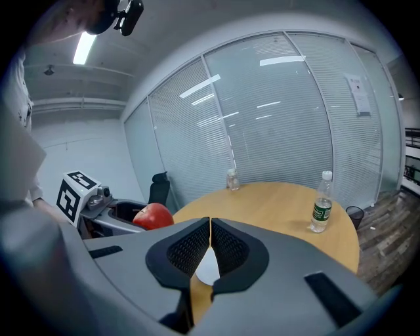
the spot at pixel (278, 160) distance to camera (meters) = 0.83
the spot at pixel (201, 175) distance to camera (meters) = 1.21
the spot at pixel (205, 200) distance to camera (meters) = 0.77
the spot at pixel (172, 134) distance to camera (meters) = 1.25
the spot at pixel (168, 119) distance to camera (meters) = 1.23
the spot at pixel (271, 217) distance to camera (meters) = 0.39
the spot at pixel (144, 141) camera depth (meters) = 1.53
